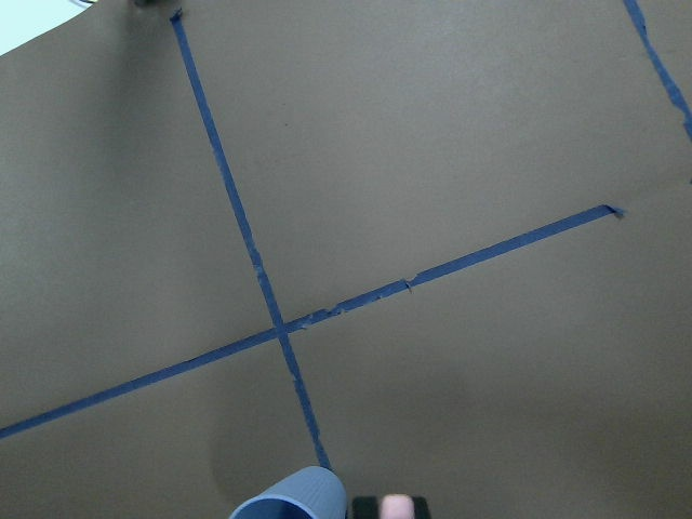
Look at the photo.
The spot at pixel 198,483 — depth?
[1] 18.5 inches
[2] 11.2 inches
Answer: 1
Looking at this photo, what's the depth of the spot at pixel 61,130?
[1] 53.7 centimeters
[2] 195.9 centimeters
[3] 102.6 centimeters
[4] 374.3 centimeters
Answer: 1
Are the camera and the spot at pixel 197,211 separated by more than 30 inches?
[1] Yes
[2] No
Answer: 2
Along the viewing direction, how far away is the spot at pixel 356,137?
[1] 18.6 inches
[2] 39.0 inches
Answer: 1
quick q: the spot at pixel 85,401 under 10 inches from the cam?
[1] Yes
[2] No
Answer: 2
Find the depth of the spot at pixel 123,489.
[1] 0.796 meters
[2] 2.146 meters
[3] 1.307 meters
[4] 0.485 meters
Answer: 4
